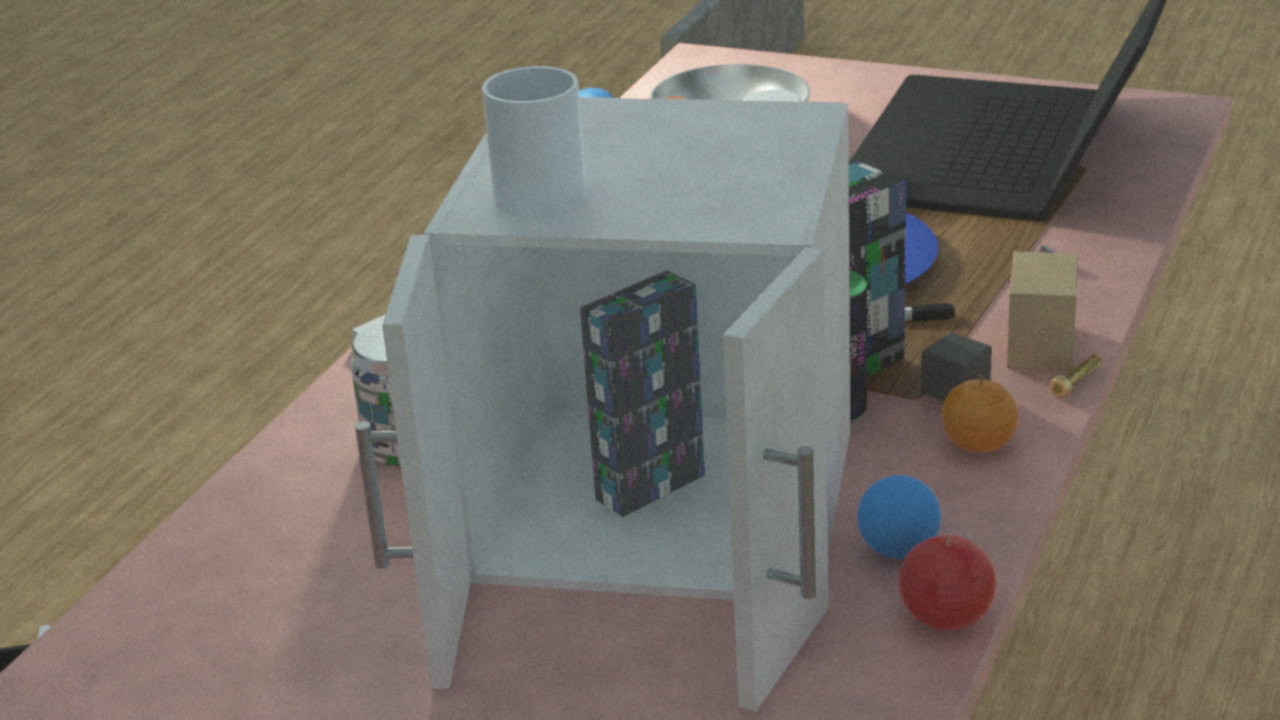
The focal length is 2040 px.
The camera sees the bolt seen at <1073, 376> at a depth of 1.84 m.
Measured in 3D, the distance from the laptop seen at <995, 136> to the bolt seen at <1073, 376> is 0.54 m.
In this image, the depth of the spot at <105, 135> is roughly 4.63 m.
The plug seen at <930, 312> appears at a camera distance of 1.96 m.
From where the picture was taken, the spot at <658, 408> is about 1.67 m away.
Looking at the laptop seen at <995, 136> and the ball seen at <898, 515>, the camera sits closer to the ball.
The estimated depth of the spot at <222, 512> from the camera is 1.75 m.
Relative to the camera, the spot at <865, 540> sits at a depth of 1.62 m.
